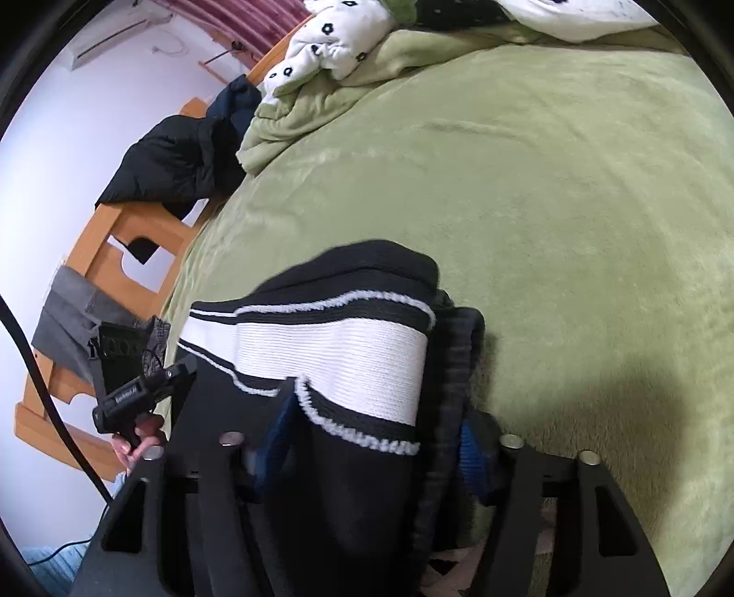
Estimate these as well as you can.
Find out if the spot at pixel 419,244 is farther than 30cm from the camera no
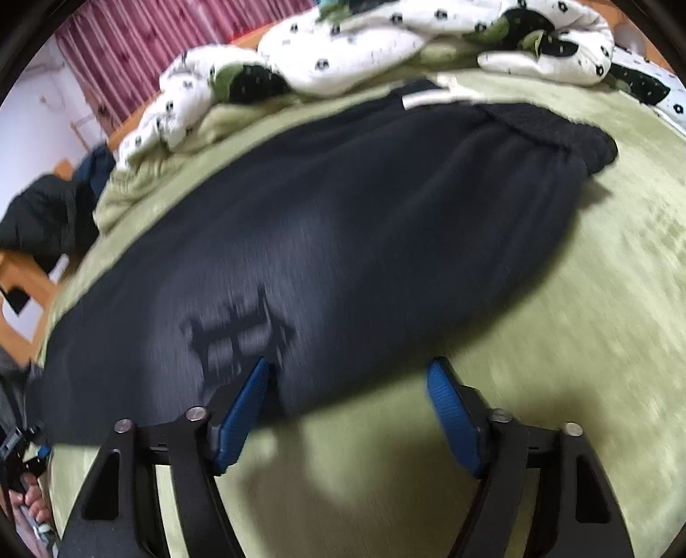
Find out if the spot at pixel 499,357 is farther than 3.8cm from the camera yes
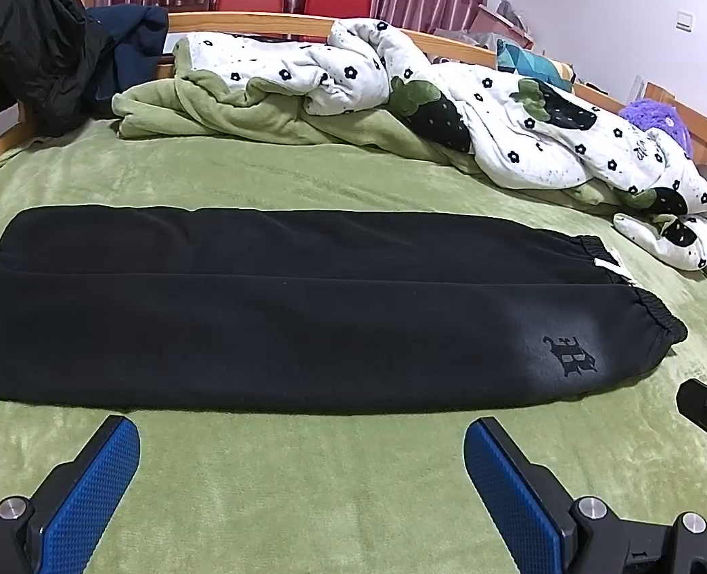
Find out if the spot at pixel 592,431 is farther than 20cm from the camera yes
